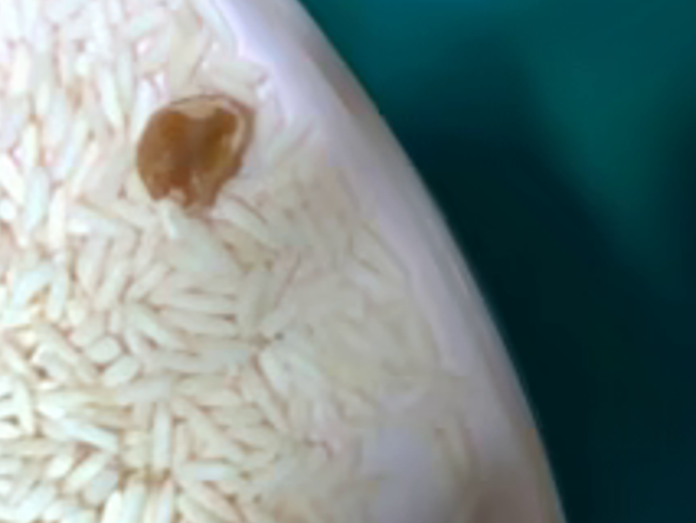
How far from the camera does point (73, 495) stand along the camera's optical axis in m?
0.110

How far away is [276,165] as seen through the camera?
10.3 centimetres

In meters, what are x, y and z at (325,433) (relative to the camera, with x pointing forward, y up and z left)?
(0.105, -0.017, 0.002)

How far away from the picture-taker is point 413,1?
102 mm

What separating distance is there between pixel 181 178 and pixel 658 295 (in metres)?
0.046

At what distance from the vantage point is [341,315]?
0.103m

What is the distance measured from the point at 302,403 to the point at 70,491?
0.024m

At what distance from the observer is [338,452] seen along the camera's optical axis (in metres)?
0.105

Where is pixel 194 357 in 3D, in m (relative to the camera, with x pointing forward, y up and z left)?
(0.108, -0.009, 0.014)

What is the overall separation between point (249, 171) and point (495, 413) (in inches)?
1.26

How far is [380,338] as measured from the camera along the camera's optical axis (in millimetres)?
102

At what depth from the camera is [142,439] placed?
0.109 meters

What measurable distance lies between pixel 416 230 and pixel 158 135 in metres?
0.025

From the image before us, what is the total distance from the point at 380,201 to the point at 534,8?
2.3 cm

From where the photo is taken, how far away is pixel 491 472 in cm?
9.9

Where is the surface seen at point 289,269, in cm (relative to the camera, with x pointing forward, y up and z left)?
(10.4, -0.1, 0.5)

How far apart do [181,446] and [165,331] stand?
0.037ft

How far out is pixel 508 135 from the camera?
10.1cm
